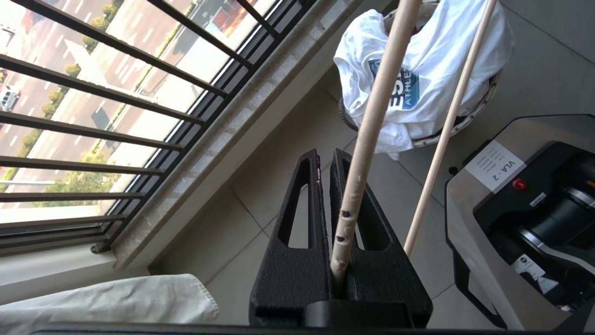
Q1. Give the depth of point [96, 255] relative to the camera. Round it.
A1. Estimated at 126 centimeters.

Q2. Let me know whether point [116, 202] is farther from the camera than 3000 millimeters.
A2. nope

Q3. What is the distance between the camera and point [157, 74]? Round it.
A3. Maybe 84 centimeters.

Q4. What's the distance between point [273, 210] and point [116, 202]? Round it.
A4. That's roughly 64 centimeters.

